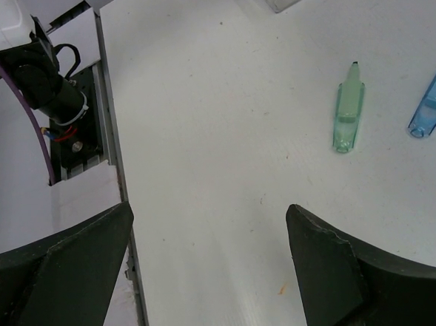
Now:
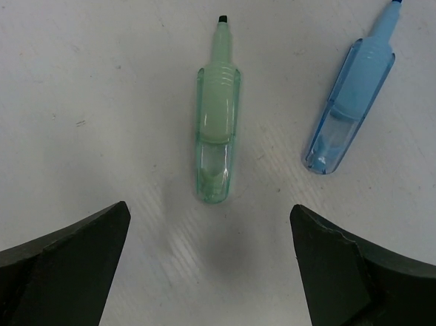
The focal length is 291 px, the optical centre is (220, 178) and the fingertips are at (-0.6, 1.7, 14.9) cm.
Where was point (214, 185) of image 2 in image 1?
[345, 140]
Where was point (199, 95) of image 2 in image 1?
[338, 96]
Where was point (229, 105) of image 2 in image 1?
[356, 99]
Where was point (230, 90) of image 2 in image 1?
[358, 92]
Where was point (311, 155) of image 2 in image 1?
[412, 126]
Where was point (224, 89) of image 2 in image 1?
[353, 91]
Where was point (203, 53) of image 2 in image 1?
[342, 78]
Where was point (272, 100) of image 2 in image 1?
[385, 99]
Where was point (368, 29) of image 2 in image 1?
out of view
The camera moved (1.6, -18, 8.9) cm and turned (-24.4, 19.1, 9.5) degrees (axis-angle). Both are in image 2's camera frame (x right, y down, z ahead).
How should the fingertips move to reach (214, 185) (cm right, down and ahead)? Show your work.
In image 1: (345, 140)
Lens distortion: small
Without the rotation = (345, 140) rotated by (24.4, -19.1, -9.5) degrees = (232, -8)
Parallax in y = -8 − 185 = -193 px
Pixels from centre = -8 − 178 = -186 px
Depth = (focal length × move down − pixels from centre × move ahead) / parallax = (291 × (-18) − (-186) × 8.9) / (-193) = (-5238 − (-1655.4)) / (-193) = -3582.6 / (-193) = 18.6 cm
Right of the camera = (x − centre x) × depth / focal length = (214 − 220) × 18.6 / 291 = -0.4 cm
Down from the camera = (y − centre y) × depth / focal length = (185 − 178) × 18.6 / 291 = 0.4 cm
Offset = (right, down, depth) − fingertips = (-0.4, 0.4, 18.6) − (-0.6, 1.7, 14.9) = (0.2, -1.3, 3.7) cm
Is that point where the fingertips would close? no
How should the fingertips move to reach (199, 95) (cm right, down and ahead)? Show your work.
In image 1: (338, 96)
Lens distortion: small
Without the rotation = (338, 96) rotated by (24.4, -19.1, -9.5) degrees = (221, -69)
Parallax in y = -69 − 95 = -164 px
Pixels from centre = -69 − 178 = -247 px
Depth = (focal length × move down − pixels from centre × move ahead) / parallax = (291 × (-18) − (-247) × 8.9) / (-164) = (-5238 − (-2198.3)) / (-164) = -3039.7 / (-164) = 18.5 cm
Right of the camera = (x − centre x) × depth / focal length = (199 − 220) × 18.5 / 291 = -1.3 cm
Down from the camera = (y − centre y) × depth / focal length = (95 − 178) × 18.5 / 291 = -5.3 cm
Offset = (right, down, depth) − fingertips = (-1.3, -5.3, 18.5) − (-0.6, 1.7, 14.9) = (-0.7, -7.0, 3.6) cm
Is that point where the fingertips would close? no
